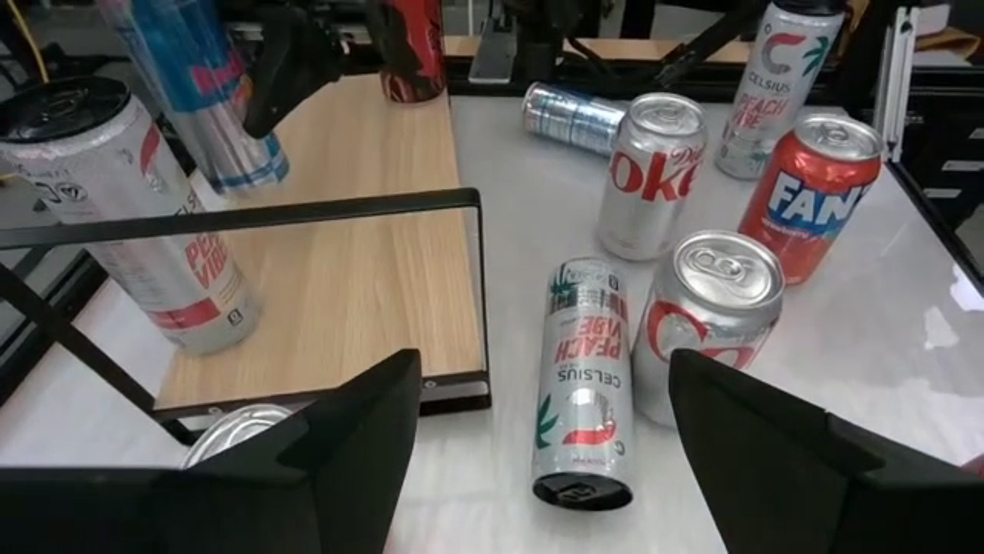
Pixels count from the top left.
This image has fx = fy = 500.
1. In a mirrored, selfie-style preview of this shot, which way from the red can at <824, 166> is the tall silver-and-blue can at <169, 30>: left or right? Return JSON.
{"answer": "right"}
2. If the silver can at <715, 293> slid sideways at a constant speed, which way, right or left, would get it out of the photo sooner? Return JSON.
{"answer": "right"}
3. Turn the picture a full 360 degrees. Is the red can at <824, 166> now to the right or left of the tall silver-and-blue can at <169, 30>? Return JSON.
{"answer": "right"}
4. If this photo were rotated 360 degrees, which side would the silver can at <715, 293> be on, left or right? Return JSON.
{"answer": "right"}
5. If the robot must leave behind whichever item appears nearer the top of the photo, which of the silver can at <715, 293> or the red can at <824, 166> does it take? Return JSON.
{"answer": "the silver can"}
